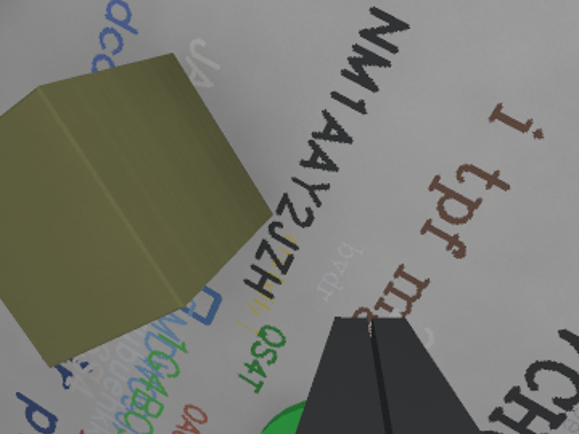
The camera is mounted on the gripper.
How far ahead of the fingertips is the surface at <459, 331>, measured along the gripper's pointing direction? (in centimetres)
Around 5.4 centimeters.
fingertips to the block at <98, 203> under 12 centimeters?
Yep.
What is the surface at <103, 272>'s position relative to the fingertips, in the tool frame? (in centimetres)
Left by 6.2 centimeters, up by 0.2 centimeters, forward by 2.4 centimeters.
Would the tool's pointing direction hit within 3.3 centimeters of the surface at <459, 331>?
Nope.
